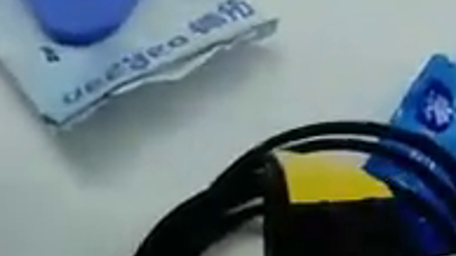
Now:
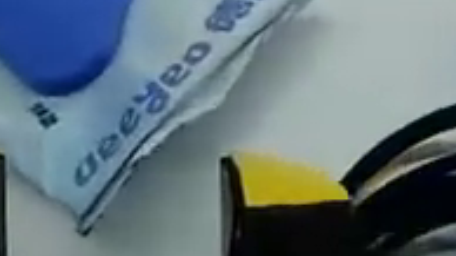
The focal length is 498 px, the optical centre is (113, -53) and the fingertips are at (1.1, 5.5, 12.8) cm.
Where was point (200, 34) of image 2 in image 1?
[183, 30]
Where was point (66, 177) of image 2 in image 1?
[56, 98]
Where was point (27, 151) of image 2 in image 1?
[29, 76]
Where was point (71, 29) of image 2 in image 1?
[89, 1]
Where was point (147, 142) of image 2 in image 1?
[123, 86]
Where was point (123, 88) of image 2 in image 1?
[116, 52]
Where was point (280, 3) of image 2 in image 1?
[246, 27]
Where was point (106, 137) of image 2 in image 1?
[93, 79]
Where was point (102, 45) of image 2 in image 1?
[109, 20]
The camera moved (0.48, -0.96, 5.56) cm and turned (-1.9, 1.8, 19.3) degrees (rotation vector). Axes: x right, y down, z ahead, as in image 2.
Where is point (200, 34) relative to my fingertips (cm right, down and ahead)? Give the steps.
In image 1: (183, 30)
Lens distortion: small
With the camera's turn undone = (183, 30) rotated by (1.9, -1.8, -19.3) degrees = (188, -12)
Disparity in y = -12 - 34 = -46 px
Pixels from centre = -12 - (-53) = 41 px
Depth = (focal length * move down - pixels from centre * move ahead) / disparity = (498 * (-0.96) - 41 * 5.56) / (-46) = (-478.08 - 227.96) / (-46) = -706.04 / (-46) = 15.3 cm
Right of the camera = (x - centre x) * depth / focal length = (200 - 113) * 15.3 / 498 = 2.7 cm
Down from the camera = (y - centre y) * depth / focal length = (34 - (-53)) * 15.3 / 498 = 2.7 cm
Offset = (right, down, depth) - fingertips = (2.7, 2.7, 15.3) - (1.1, 5.5, 12.8) = (1.6, -2.8, 2.5) cm
If I closed now, would that point be between the fingertips? no
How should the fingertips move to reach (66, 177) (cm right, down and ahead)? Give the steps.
In image 1: (56, 98)
Lens distortion: too large to triangulate
Depth by eye ≈ 14.2 cm
Right of the camera ≈ -1.4 cm
Down from the camera ≈ 7.1 cm
Offset = (right, down, depth) - fingertips = (-1.4, 7.1, 14.2) - (1.1, 5.5, 12.8) = (-2.5, 1.6, 1.4) cm
If I closed now, would that point be between the fingertips? maybe
